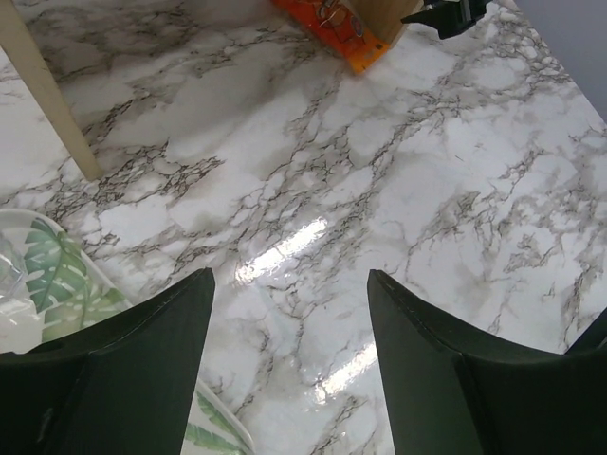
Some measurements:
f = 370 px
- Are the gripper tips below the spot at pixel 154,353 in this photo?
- no
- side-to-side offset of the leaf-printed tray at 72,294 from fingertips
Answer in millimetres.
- 183 millimetres to the left
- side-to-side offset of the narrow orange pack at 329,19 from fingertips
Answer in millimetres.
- 34 millimetres to the right
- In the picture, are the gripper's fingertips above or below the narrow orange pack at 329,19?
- below
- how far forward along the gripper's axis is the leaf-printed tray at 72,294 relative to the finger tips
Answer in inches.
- about 2.8 inches
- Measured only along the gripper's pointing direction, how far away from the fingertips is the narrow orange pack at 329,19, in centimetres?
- about 38.6 centimetres
